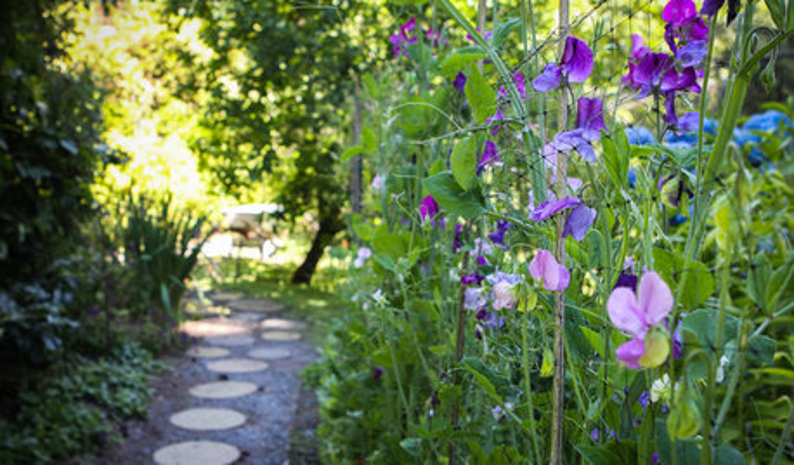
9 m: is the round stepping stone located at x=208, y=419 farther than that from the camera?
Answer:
No
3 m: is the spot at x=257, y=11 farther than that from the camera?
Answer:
Yes
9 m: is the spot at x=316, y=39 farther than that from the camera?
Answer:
No
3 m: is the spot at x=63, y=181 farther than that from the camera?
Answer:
Yes
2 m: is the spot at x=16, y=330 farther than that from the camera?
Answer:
Yes
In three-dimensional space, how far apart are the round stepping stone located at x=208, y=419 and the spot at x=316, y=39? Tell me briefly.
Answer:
Approximately 1.95 m.
